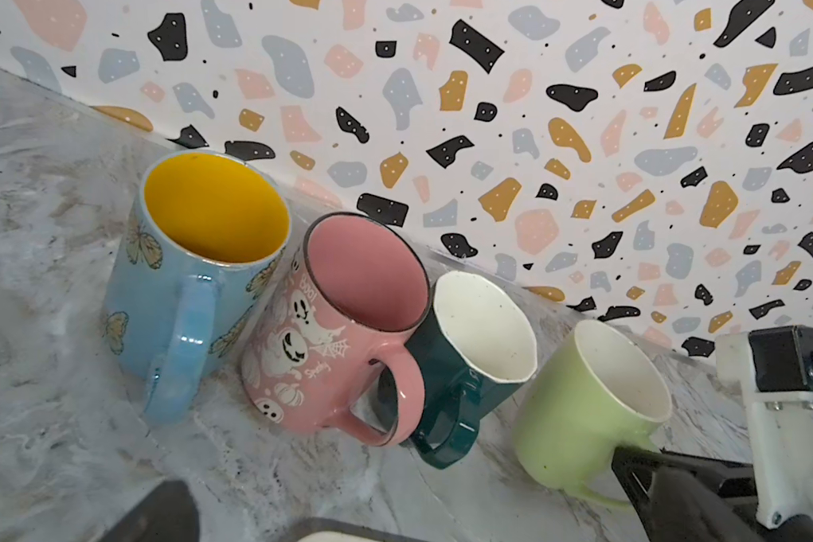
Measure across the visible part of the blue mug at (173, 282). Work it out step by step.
Actual size ~ 7.5 cm
Endpoints: (116, 259), (248, 313)
Size in pixels = sqrt((248 - 116)**2 + (313 - 259)**2) = 143 px
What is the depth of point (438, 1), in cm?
45.6
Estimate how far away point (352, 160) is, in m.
0.54
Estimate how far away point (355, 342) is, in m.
0.30
